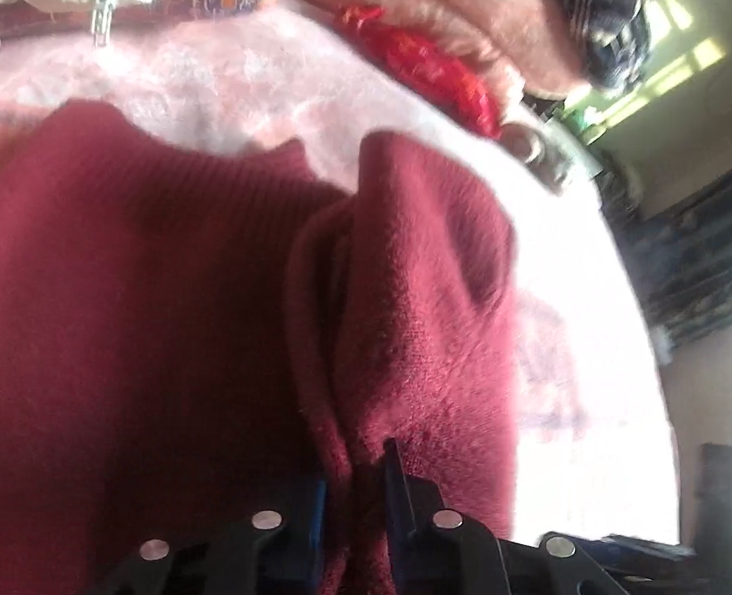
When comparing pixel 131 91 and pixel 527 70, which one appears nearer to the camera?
pixel 131 91

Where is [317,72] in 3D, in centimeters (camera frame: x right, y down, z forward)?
(-4.9, -24.6, 34.6)

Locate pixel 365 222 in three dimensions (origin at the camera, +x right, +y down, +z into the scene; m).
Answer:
(0.000, -0.027, 0.134)

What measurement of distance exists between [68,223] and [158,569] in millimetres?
141

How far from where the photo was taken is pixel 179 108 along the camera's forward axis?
22.0 cm

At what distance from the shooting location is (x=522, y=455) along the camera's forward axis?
0.238m

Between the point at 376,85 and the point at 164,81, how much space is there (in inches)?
9.96

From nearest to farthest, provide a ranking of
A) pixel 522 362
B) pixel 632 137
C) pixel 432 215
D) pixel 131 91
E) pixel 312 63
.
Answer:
pixel 432 215
pixel 131 91
pixel 522 362
pixel 312 63
pixel 632 137

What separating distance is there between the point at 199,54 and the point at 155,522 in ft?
1.189

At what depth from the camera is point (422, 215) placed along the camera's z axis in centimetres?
14.3

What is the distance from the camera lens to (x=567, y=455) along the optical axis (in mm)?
271

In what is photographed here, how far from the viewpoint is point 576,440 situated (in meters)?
0.289

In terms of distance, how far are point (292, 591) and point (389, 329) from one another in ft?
0.265

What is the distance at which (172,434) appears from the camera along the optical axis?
0.363 ft

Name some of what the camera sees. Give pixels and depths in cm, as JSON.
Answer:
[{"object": "red garment", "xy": [113, 365], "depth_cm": 10.9}, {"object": "red cloth", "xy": [428, 64], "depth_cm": 44.5}]

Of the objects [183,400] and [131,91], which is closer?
[183,400]

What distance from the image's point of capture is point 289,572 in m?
0.057

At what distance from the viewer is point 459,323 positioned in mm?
138
